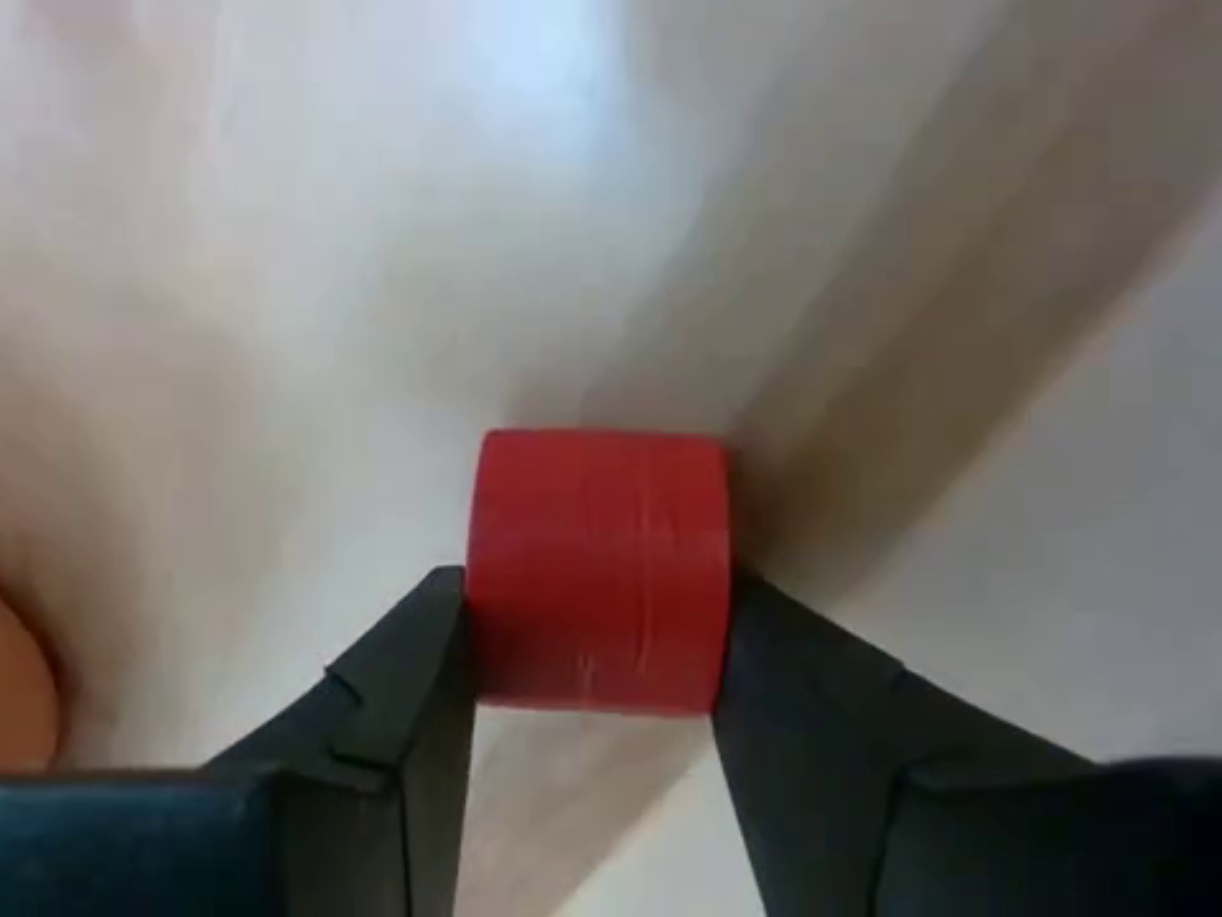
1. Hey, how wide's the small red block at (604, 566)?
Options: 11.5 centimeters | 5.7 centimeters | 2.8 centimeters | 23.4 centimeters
2.8 centimeters
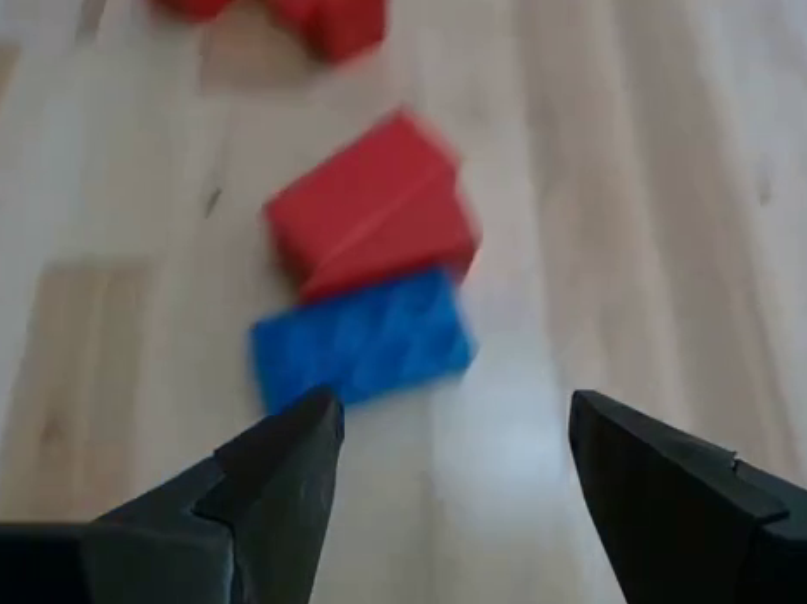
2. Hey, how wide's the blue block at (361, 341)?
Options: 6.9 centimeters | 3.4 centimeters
3.4 centimeters
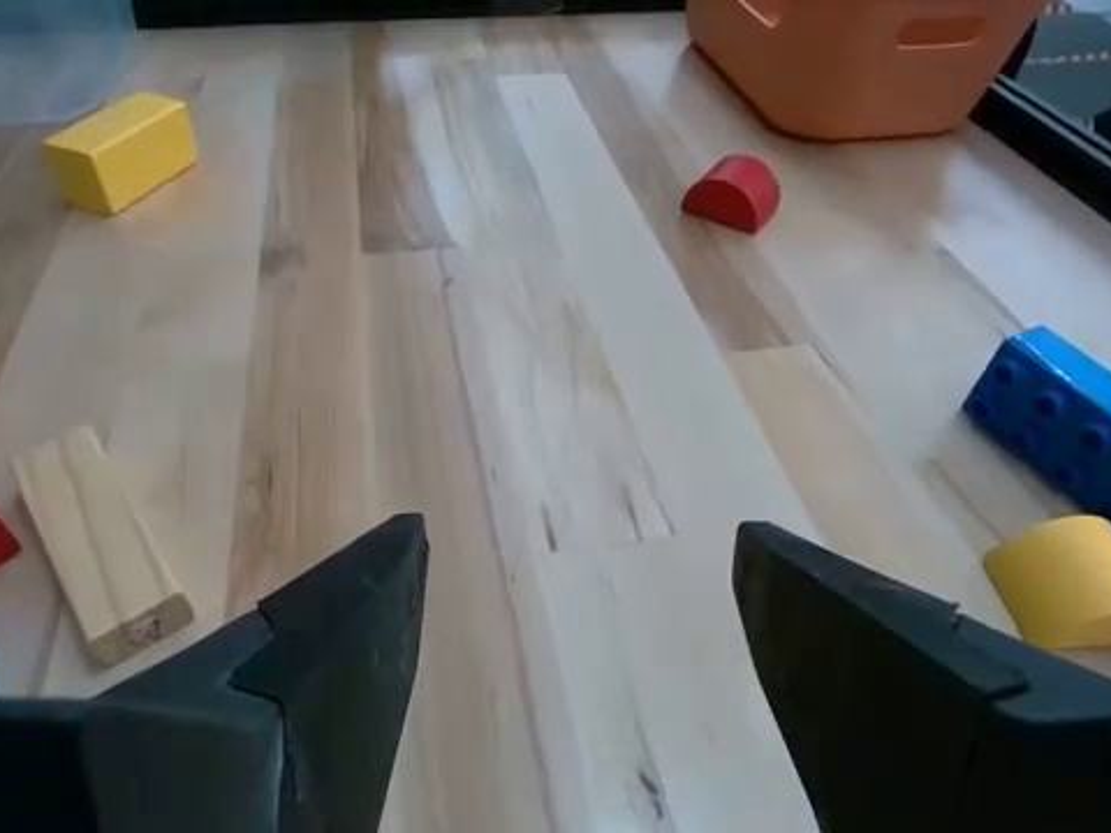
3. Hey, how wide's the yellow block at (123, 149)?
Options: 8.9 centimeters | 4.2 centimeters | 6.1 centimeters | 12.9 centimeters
4.2 centimeters
